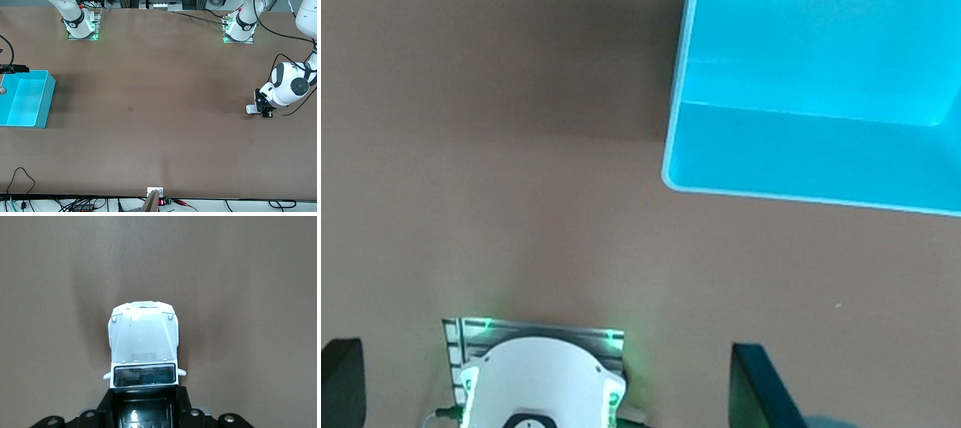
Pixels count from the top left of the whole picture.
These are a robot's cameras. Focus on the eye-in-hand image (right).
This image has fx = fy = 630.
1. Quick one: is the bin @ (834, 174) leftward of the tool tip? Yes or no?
no
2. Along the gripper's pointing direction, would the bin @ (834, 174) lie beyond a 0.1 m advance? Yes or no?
yes
